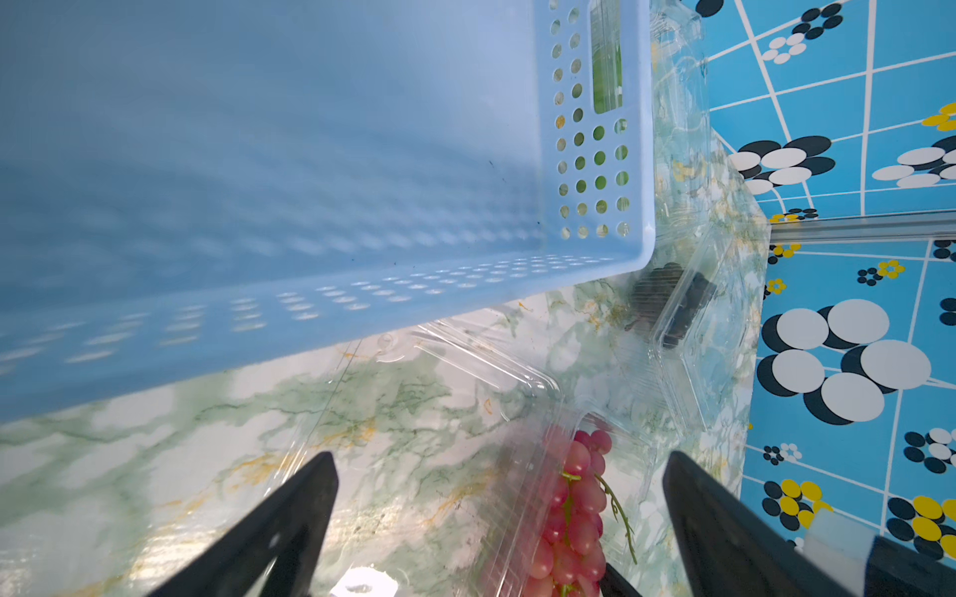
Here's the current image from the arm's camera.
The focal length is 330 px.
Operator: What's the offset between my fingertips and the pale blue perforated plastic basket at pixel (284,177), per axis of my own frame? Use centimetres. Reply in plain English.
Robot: Head 9.8 centimeters left, 5.8 centimeters up and 9.8 centimeters forward.
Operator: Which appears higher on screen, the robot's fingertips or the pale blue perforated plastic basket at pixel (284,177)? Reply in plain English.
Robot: The pale blue perforated plastic basket at pixel (284,177) is higher in the 2D image.
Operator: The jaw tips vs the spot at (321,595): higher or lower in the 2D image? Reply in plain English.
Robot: In the 2D image, the jaw tips appear higher than the spot at (321,595).
